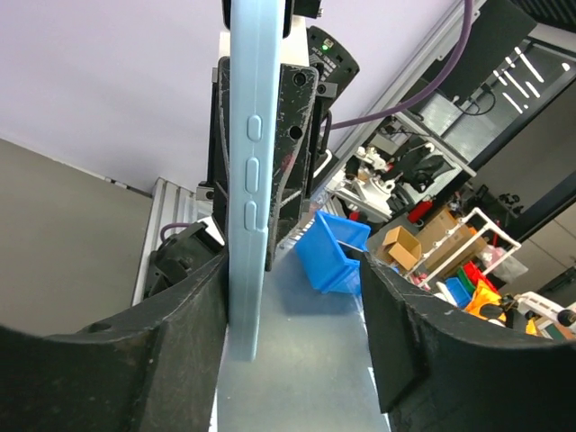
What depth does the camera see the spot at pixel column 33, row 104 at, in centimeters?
59.4
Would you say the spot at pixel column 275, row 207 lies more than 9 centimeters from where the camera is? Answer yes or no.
Yes
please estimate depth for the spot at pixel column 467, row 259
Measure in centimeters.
331.8
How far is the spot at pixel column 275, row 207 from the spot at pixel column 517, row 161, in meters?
4.935
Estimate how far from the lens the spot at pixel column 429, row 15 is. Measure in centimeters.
64.1
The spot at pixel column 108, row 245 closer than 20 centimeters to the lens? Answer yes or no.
No
